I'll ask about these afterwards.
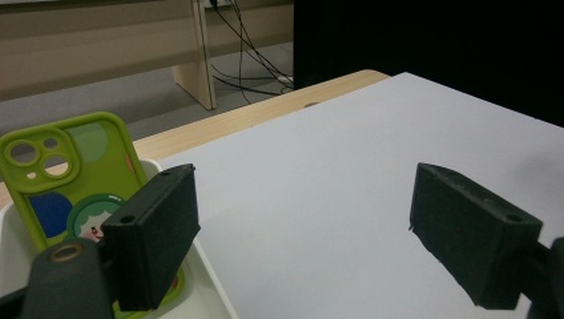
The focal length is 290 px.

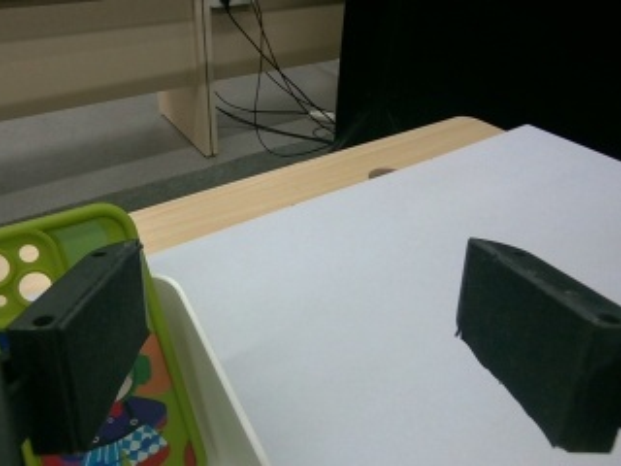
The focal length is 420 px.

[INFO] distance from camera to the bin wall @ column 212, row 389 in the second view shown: 0.182 metres
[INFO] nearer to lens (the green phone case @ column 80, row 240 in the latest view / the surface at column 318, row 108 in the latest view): The green phone case @ column 80, row 240 in the latest view
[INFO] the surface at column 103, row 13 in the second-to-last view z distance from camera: 1.263 metres
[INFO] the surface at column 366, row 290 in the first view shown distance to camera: 0.246 metres
